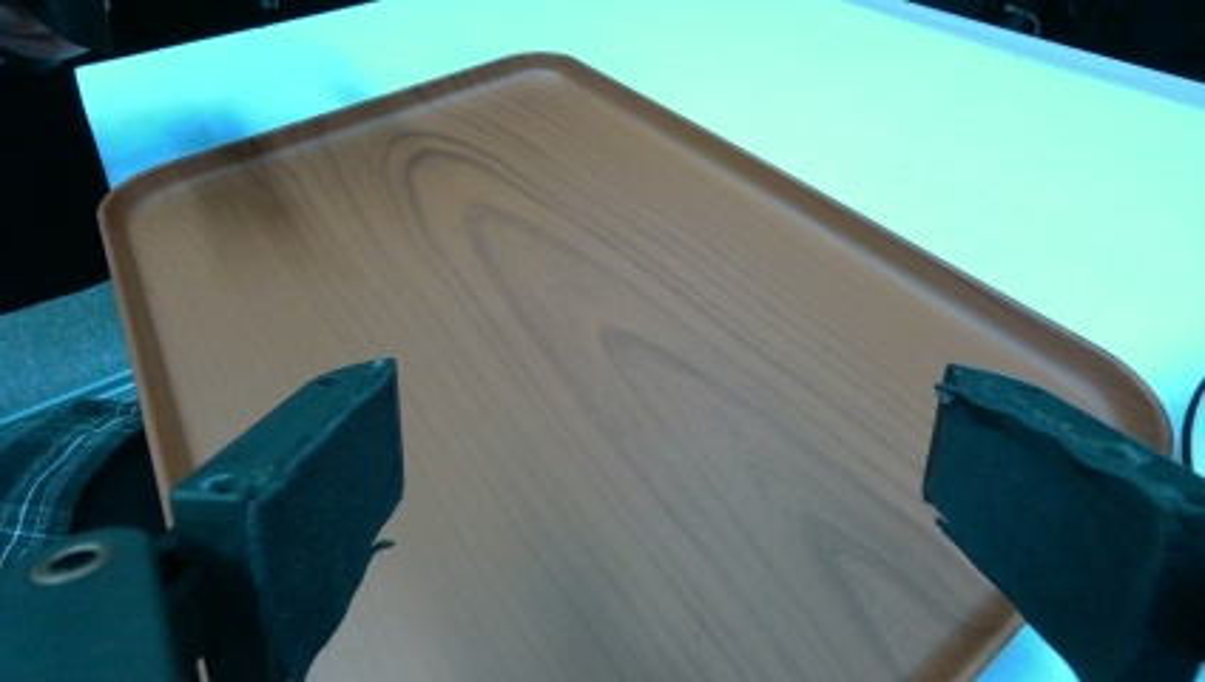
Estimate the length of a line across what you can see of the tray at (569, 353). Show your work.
Physical size ≈ 33.4 cm
Edge pixels: (140, 369), (1129, 369)
Apparent size = 1129 − 140 = 989 px
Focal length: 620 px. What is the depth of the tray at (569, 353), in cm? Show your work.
Depth = focal length × physical size / apparent size = 620 × 33.4 / 989 = 20.9 cm
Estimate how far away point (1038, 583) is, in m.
0.07
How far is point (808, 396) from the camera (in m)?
0.21
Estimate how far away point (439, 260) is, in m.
0.27
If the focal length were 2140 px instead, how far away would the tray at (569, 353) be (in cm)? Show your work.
Depth = focal length × physical size / apparent size = 2140 × 33.4 / 989 = 72.3 cm
